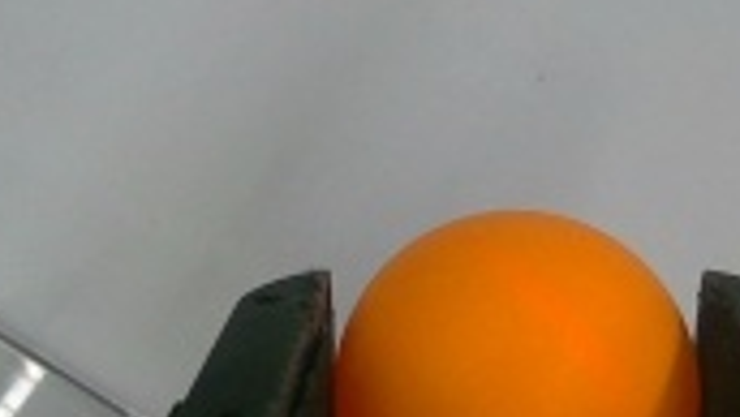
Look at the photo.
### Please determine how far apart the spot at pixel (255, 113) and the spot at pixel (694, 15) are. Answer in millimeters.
I'd say 141mm.

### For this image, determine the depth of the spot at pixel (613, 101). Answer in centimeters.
Depth: 28.5cm.

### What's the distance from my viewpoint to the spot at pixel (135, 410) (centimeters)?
Depth: 26.6cm.

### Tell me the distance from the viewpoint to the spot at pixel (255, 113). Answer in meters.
The camera is 0.297m from the spot at pixel (255, 113).

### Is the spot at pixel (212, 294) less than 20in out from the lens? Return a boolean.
true

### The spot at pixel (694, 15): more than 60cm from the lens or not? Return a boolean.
false

